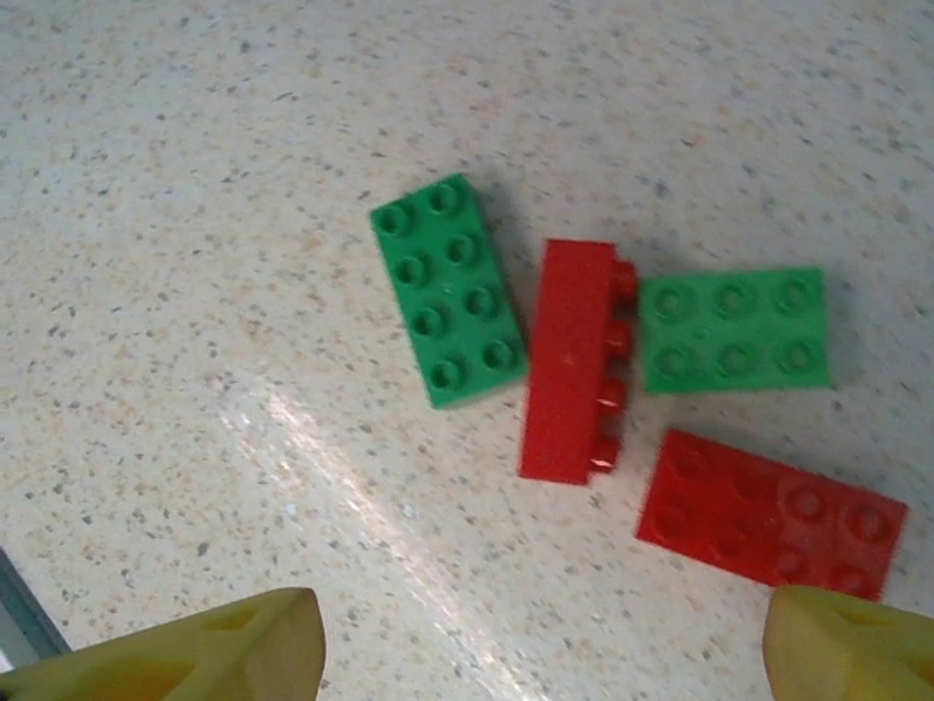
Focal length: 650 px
Prompt: A curtain drawn sideways across the camera's view hides the red lego seen at 770,522 sooner than the green brick seen at 439,256. Was it drawn from the right or left?
Response: right

Prompt: If you stood in front of the camera looking at it, would the red lego seen at 770,522 be on your right?
Response: no

